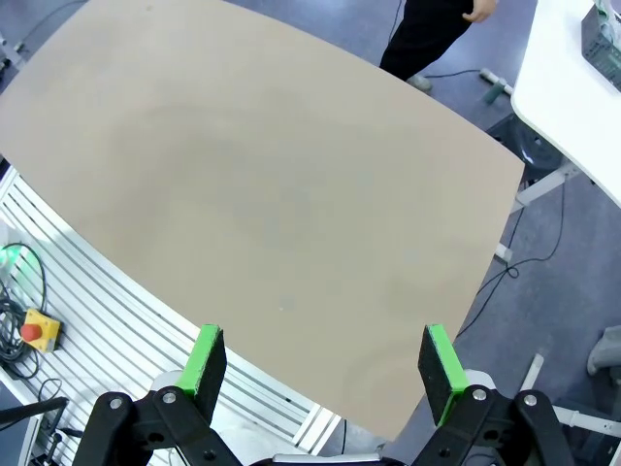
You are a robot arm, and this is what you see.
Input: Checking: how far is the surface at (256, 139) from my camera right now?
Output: Roughly 60.2 cm.
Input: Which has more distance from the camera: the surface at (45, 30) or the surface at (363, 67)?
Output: The surface at (45, 30) is the more distant one.
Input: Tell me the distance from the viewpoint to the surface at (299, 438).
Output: That's 61.8 cm.
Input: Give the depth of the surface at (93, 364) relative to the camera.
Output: It's roughly 62.5 cm from the lens.
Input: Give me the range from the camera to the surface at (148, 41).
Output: Approximately 64.7 cm.
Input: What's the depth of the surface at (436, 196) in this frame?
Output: 59.8 cm.
